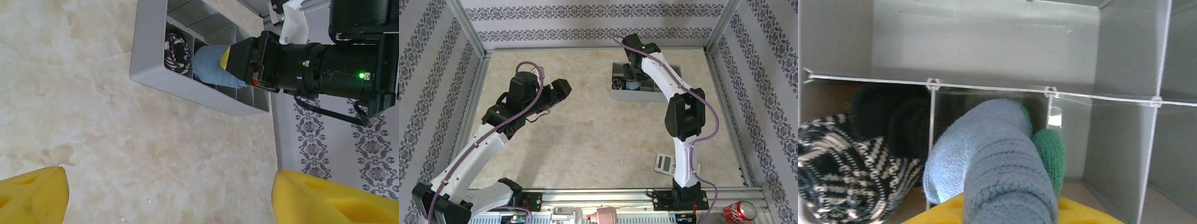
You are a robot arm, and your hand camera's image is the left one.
<question>How much more forward travel do the fingers need to be level with the black striped sock at <177, 52>?</question>
<answer>That'd be 314 millimetres.</answer>
<question>Approach-axis distance from fingertips to the blue sock at <210, 66>, please.</question>
<answer>About 323 millimetres.</answer>
<question>Which way, and how far, should the hand shift sideways to be centered on the blue sock at <210, 66>?</question>
<answer>Roughly 60 millimetres right.</answer>
